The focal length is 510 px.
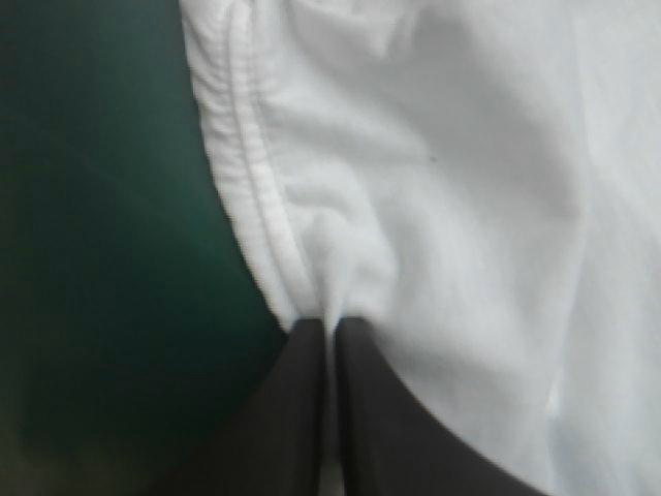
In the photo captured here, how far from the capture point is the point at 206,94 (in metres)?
0.121

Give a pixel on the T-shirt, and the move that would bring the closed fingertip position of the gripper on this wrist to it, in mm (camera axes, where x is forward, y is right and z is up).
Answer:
(434, 185), offset (7, 25, 41)

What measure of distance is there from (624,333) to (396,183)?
0.072 metres

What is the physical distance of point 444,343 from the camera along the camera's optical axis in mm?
117

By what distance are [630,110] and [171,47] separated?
0.122m

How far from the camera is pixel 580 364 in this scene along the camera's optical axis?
0.431ft

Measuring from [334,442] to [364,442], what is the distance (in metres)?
0.047

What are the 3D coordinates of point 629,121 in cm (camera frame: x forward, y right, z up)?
(14.1, 8.3, 2.8)

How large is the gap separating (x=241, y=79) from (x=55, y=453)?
94 mm

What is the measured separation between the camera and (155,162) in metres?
0.121

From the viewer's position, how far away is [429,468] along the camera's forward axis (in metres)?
0.063

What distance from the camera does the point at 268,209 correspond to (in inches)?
4.70

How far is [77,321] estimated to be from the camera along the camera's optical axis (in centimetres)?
11.6

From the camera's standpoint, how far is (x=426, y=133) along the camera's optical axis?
5.01 inches

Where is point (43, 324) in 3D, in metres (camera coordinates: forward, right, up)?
(0.115, -0.063, -0.023)
